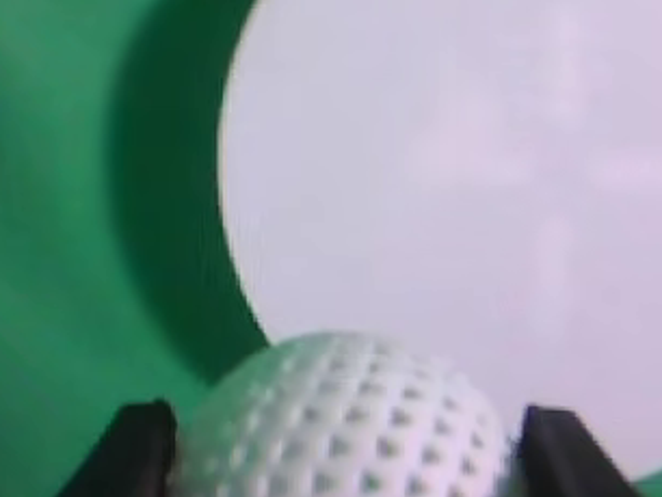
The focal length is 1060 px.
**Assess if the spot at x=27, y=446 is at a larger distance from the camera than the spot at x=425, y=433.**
Yes.

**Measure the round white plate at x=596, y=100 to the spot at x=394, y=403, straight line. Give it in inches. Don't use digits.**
Four inches.

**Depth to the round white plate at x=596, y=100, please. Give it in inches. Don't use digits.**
Seven inches.

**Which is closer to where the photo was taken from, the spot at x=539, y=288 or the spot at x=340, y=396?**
The spot at x=340, y=396.

